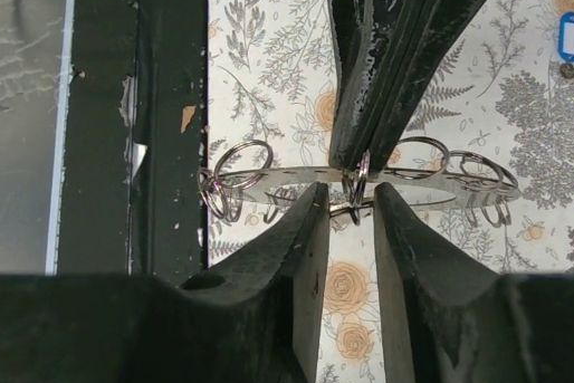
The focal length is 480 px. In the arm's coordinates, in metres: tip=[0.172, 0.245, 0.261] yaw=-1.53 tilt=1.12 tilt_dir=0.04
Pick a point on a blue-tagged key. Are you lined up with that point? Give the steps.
Blue-tagged key: pixel (570, 22)
Going straight down, the gripper lands at: (357, 232)
Offset right in the picture ≈ 0.194 m
Offset up in the picture ≈ 0.183 m
Picture right, in the arm's axes = (cos(yaw), sin(yaw)) = (cos(-1.53), sin(-1.53)) = (0.041, -0.999)
Picture up, in the arm's axes = (-sin(yaw), cos(yaw)) = (0.999, 0.041)
Move = offset right · picture right + offset up · picture up = 0.194 · (0.041, -0.999) + 0.183 · (0.999, 0.041) = (0.191, -0.186) m
New position = tip + move = (0.172, 0.245) + (0.191, -0.186) = (0.363, 0.059) m
Distance to move = √(0.191² + (-0.186)²) = 0.267 m
Lined up (within 0.02 m)? 0.267 ≥ 0.02, so no
